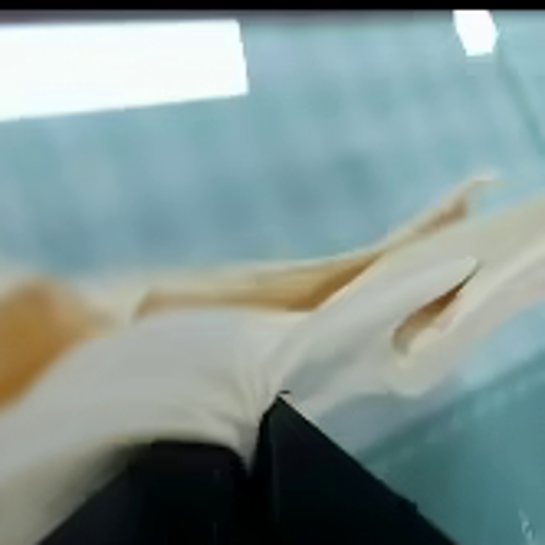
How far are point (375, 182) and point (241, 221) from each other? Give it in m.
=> Roughly 0.165 m.
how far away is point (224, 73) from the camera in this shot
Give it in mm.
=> Roughly 701 mm.
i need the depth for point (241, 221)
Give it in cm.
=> Roughly 66.1 cm.
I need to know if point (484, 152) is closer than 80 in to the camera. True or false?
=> True.
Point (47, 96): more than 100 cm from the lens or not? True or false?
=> False.
